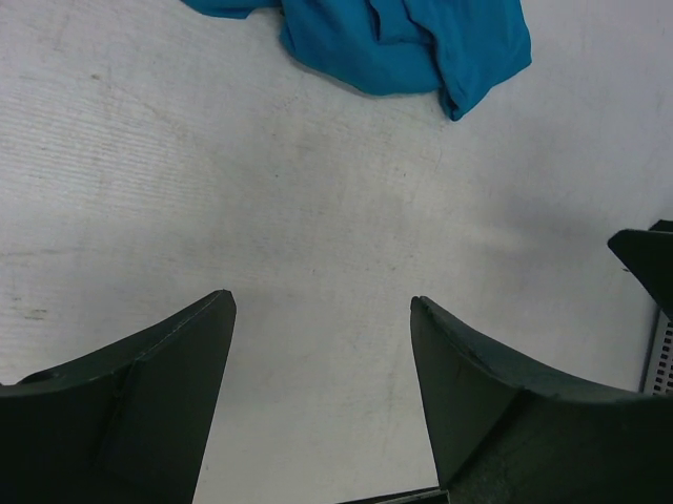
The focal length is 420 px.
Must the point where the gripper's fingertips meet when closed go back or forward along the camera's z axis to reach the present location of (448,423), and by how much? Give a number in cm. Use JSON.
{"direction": "back", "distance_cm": 4.9}

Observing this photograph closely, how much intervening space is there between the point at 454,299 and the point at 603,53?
1.034 feet

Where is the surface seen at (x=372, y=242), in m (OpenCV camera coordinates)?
(0.029, -0.011, 0.317)

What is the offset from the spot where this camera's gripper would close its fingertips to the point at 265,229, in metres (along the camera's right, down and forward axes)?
(-0.041, -0.035, 0.125)

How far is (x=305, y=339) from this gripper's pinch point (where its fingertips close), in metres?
0.156

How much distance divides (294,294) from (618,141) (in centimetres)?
42.0

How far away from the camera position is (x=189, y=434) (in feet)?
0.357

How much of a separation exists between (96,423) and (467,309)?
0.347 meters

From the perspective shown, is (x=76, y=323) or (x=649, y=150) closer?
(x=76, y=323)

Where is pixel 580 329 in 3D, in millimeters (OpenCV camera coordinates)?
(281, 83, 467)

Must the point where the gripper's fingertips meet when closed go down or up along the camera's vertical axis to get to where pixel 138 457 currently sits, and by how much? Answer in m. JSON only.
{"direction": "down", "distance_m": 0.023}

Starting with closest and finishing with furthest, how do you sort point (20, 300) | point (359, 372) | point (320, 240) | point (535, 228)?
1. point (20, 300)
2. point (320, 240)
3. point (359, 372)
4. point (535, 228)

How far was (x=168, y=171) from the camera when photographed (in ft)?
0.794

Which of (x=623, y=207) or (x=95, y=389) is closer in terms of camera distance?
(x=95, y=389)

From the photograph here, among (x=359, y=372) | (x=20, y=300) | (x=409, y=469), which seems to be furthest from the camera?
(x=409, y=469)

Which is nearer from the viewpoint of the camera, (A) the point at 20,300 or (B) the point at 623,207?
(A) the point at 20,300

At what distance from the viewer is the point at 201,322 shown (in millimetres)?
118

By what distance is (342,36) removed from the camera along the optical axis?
25.5cm

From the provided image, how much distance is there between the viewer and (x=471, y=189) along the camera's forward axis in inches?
14.18

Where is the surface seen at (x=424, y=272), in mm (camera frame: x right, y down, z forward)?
(75, 13, 345)

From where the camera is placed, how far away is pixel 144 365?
0.084 metres

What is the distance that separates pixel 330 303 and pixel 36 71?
8.63 inches

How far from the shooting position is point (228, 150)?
0.257 metres

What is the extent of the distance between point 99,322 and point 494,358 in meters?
0.222

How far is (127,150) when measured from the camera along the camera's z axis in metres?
0.230

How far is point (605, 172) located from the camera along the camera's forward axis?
0.457 m

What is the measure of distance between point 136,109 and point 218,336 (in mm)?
163
